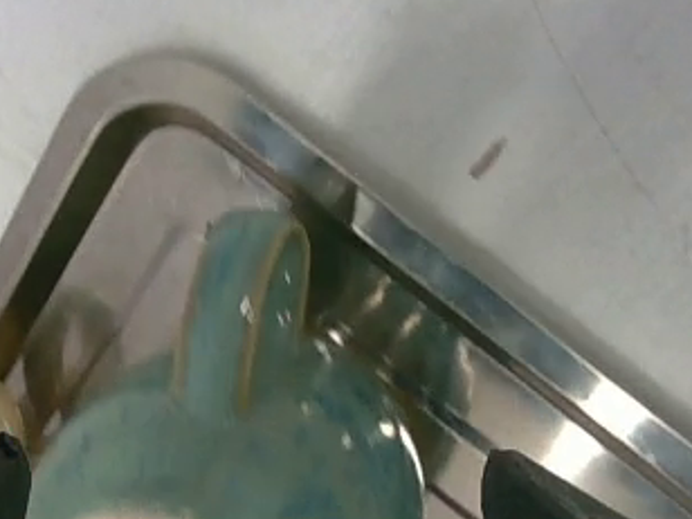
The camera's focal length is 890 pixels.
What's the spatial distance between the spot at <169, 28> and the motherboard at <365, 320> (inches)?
no motherboard in this image

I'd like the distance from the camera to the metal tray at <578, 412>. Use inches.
9.7

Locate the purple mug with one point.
no purple mug in view

